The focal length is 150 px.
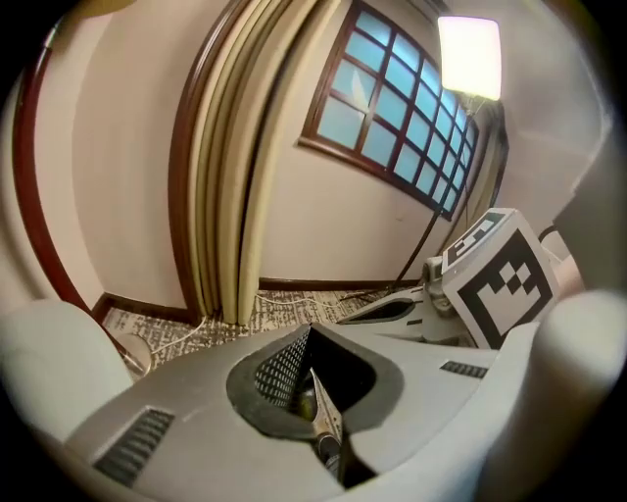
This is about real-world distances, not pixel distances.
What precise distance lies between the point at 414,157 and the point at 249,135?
110.3 cm

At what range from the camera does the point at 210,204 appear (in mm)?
457

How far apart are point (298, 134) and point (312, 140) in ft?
0.24

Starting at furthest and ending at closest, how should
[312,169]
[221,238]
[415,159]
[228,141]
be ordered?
[415,159], [312,169], [221,238], [228,141]

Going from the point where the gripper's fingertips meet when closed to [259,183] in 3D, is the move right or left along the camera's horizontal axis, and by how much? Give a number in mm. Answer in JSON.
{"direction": "left", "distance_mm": 162}

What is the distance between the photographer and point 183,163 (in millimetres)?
320

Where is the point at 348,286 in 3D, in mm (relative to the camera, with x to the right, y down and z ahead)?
(327, 336, 1238)

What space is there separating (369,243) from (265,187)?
0.89m

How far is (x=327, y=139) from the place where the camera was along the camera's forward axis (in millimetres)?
659

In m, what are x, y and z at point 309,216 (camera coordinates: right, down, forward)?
(-0.008, -0.183, 0.834)

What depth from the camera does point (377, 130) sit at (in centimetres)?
69.4

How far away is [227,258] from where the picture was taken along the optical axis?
0.51 metres

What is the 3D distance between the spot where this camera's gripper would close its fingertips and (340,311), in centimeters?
103.7

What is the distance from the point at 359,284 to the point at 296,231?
78.8 centimetres

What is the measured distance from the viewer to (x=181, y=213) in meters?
0.39

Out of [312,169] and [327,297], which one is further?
[327,297]

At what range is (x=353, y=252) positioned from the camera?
3.530 ft

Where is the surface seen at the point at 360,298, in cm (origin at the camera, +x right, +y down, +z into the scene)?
(43.2, 44.2, 122.0)

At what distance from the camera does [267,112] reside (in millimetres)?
341

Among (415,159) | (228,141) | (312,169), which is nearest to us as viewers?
(228,141)

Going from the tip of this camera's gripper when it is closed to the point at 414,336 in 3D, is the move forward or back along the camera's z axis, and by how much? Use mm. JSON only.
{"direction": "back", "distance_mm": 27}

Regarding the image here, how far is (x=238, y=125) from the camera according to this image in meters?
0.33

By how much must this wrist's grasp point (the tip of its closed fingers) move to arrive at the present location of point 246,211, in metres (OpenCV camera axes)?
(-0.225, -0.178, 0.361)

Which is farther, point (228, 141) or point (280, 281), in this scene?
point (280, 281)

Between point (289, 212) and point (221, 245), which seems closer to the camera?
point (221, 245)

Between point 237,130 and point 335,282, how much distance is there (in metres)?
1.12

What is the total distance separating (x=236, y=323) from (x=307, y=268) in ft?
1.85
